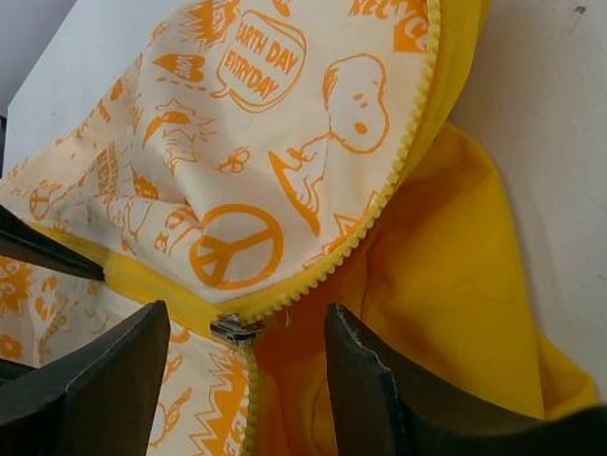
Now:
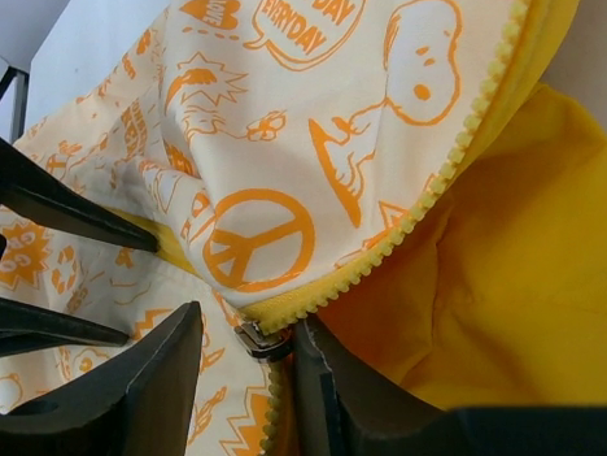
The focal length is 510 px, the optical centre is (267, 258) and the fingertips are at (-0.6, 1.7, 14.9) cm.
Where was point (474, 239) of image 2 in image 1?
[395, 247]
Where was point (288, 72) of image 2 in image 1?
[249, 114]
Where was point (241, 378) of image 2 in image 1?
[211, 375]
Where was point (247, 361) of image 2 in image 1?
[214, 361]
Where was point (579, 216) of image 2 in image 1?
[470, 225]
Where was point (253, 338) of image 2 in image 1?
[231, 328]
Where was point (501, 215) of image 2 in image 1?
[416, 227]
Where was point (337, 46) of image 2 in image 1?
[287, 91]
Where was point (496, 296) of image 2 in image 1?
[412, 291]
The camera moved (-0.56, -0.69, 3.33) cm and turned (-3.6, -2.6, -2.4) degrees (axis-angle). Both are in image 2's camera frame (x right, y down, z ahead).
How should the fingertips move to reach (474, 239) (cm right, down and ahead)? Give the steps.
Match in image 1: (395, 247)
Lens distortion: small
With the camera's turn undone = (395, 247) rotated by (3.6, 2.6, 2.4) degrees = (421, 220)
Parallax in x = 421 − 474 = -53 px
Pixels from centre = 421 − 267 = 154 px
Depth = (focal length × move right − pixels from centre × move ahead) ÷ parallax = (510 × (-0.56) − 154 × 3.33) ÷ (-53) = (-285.6 − 512.82) ÷ (-53) = -798.42 ÷ (-53) = 15.1 cm
Right of the camera = (x − centre x) × depth ÷ focal length = (474 − 267) × 15.1 ÷ 510 = 6.1 cm
Down from the camera = (y − centre y) × depth ÷ focal length = (239 − 258) × 15.1 ÷ 510 = -0.6 cm
From the fingertips = (right, down, depth) − fingertips = (6.1, -0.6, 15.1) − (-0.6, 1.7, 14.9) = (6.7, -2.3, 0.2) cm
Between the fingers? no
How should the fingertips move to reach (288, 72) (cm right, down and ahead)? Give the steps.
Match in image 1: (249, 114)
Lens distortion: small
With the camera's turn undone = (249, 114) rotated by (3.6, 2.6, 2.4) degrees = (279, 79)
Parallax in x = 279 − 288 = -9 px, too small to triangulate
Estimated depth ≈ 16.8 cm
Right of the camera = (x − centre x) × depth ÷ focal length = (288 − 267) × 16.8 ÷ 510 = 0.7 cm
Down from the camera = (y − centre y) × depth ÷ focal length = (72 − 258) × 16.8 ÷ 510 = -6.1 cm
From the fingertips = (right, down, depth) − fingertips = (0.7, -6.1, 16.8) − (-0.6, 1.7, 14.9) = (1.3, -7.8, 1.9) cm
Between the fingers? no
